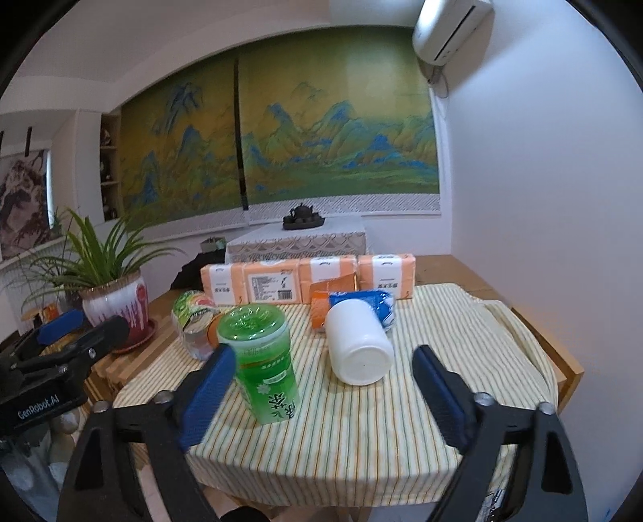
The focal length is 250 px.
what depth is the table at column 362, row 442 at
I need it in centimetres. Just the number. -> 19.9
Between the translucent green plastic cup at column 263, row 361 and the table at column 362, row 442, what's the distance? I need it in centimetres. Just the number. -> 12.4
What's the camera depth reading for the smooth white plastic jar at column 357, row 345? I need it in centimetres. Just the number. -> 25.0
From where the camera is, is the translucent green plastic cup at column 263, row 361 the more distant one compared to the point at column 196, row 349? Return a boolean. -> False
How far into the scene is the point at column 332, row 196, counting from the camera? I need it in centimetres. Just the number. -> 176.2
Let me know the depth of the point at column 523, row 308. I need it in centimetres. Just the number. -> 87.3
If I'm looking through this camera, how far away is the point at column 391, row 156? I need it in centimetres. Just the number. -> 160.0
which one is more distant the point at column 178, row 183 or the point at column 326, row 91 -> point at column 178, row 183
